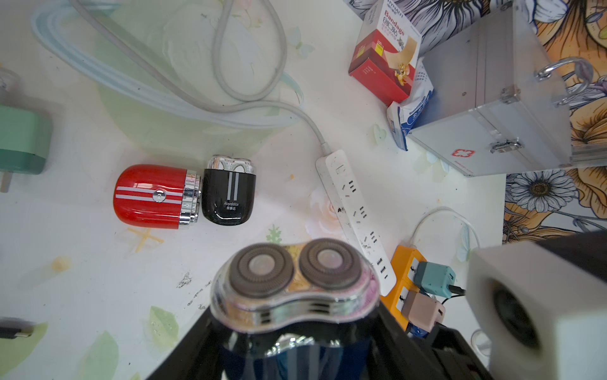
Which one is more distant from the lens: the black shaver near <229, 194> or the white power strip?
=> The white power strip.
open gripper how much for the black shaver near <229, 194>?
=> 0.054 meters.
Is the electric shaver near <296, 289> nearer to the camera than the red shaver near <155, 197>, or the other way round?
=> The electric shaver.
